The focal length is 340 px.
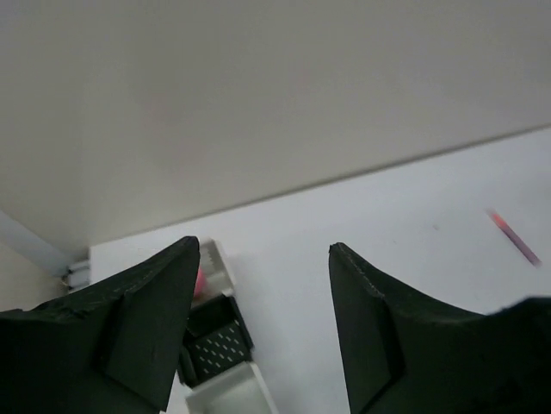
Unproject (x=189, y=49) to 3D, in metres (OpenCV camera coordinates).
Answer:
(-0.089, -0.167, 0.350)

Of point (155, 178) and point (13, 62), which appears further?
point (155, 178)

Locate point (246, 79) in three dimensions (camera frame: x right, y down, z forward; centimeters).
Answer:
(-3.4, -15.5, 40.1)

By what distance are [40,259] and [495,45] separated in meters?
0.746

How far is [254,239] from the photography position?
570 mm

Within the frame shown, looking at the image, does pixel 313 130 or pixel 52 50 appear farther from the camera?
pixel 313 130

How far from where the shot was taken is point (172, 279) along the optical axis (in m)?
0.114

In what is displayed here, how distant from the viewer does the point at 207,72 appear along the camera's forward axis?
377 mm

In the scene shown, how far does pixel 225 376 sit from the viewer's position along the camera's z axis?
0.355m

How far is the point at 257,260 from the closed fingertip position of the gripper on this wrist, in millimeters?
404

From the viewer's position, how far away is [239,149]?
493mm

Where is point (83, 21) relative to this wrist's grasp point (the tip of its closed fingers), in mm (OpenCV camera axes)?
(-165, -185, 150)

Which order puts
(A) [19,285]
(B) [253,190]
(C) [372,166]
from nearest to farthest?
1. (A) [19,285]
2. (B) [253,190]
3. (C) [372,166]

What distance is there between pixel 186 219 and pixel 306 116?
0.271 m

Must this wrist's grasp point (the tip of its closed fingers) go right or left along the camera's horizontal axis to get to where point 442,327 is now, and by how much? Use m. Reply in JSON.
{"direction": "right", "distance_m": 0.029}

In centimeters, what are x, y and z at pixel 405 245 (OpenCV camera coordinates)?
(21.8, 5.9, 56.3)

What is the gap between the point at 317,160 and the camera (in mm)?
571

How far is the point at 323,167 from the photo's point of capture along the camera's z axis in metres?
0.592

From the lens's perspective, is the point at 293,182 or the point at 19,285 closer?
the point at 19,285

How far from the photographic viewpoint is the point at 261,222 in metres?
0.588

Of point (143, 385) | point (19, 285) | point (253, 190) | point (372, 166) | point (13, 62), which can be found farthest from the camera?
point (372, 166)

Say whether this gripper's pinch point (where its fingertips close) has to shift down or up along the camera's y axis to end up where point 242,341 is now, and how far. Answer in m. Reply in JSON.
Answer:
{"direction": "down", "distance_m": 0.130}

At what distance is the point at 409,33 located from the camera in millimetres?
419

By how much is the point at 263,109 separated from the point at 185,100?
103 millimetres

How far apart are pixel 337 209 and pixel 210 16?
1.232 feet

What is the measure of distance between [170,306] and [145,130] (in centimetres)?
35.3

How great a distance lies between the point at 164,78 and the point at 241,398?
1.309 feet
